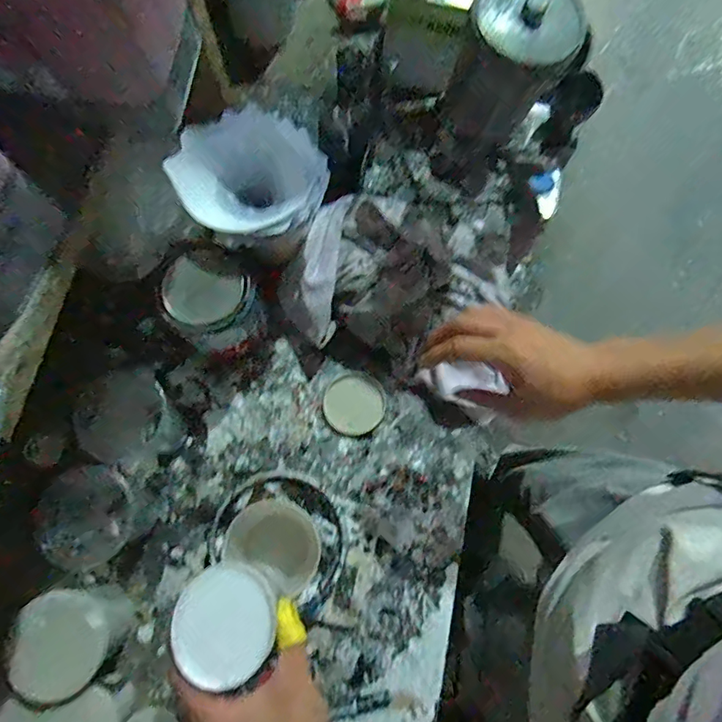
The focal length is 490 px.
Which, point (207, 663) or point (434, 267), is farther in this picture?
point (434, 267)

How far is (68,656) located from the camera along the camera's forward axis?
47.4 cm

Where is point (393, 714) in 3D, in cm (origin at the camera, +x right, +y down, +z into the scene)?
(3.6, 39.0, 53.7)

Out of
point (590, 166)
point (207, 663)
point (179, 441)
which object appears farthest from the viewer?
point (590, 166)

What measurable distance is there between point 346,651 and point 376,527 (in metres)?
0.140

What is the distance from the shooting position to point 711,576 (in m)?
0.330

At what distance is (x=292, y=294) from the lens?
58.9cm

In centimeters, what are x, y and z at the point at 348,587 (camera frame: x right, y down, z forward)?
(-1.4, 25.9, 55.8)

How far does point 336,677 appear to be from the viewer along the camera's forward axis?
0.543m

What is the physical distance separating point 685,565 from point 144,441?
0.560 meters

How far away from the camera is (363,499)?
59.7 centimetres

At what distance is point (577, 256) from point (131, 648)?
1811 millimetres

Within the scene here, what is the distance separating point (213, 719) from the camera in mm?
333

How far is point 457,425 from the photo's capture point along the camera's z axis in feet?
2.070

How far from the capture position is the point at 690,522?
1.219 ft

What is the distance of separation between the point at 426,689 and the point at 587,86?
972 millimetres

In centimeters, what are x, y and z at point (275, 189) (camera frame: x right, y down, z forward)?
(-9.4, -18.8, 53.3)

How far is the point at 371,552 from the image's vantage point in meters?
0.576

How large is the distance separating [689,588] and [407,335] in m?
0.390

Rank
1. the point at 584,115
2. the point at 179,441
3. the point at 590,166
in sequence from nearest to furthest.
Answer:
the point at 179,441
the point at 584,115
the point at 590,166

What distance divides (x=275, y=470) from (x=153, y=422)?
0.167m
